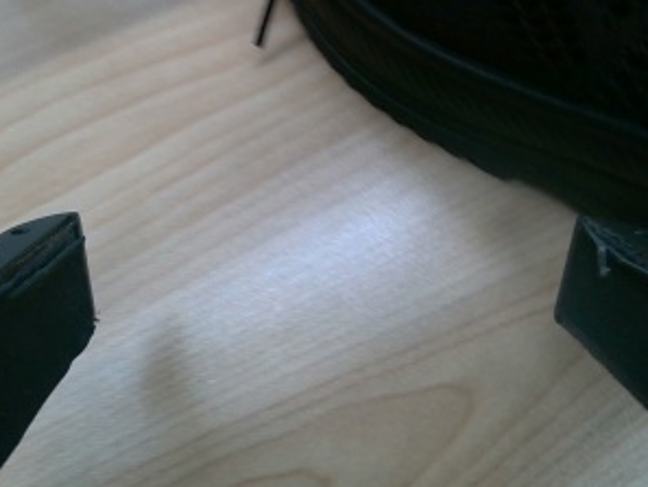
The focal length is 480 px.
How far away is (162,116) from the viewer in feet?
0.455

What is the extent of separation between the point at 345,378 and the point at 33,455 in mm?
72

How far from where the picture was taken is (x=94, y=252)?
121 millimetres

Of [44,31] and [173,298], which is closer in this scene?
[173,298]

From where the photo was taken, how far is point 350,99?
0.141 metres

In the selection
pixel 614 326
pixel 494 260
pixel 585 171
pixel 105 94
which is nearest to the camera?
pixel 614 326

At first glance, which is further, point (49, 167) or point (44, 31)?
point (44, 31)

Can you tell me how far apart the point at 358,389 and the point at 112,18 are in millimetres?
143

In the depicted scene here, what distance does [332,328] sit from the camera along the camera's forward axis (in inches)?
4.51

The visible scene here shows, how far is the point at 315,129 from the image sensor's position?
13.7 cm

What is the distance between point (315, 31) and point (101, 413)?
122mm

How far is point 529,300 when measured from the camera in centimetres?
11.8

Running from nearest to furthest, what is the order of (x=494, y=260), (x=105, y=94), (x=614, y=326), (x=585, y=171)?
(x=614, y=326), (x=585, y=171), (x=494, y=260), (x=105, y=94)

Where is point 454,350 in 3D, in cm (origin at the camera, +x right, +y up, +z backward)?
(3.0, -2.5, -11.3)

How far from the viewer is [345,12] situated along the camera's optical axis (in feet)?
0.428

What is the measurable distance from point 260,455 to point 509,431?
0.179 feet

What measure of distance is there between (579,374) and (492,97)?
66 mm

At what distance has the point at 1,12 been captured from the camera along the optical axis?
0.156 metres

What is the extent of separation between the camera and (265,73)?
0.477 feet

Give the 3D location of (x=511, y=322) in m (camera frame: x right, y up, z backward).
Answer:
(0.044, -0.019, -0.116)

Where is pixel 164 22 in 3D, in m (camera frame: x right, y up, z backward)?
(-0.053, 0.074, -0.154)

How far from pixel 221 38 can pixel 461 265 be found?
4.07 inches

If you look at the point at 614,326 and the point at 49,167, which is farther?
the point at 49,167
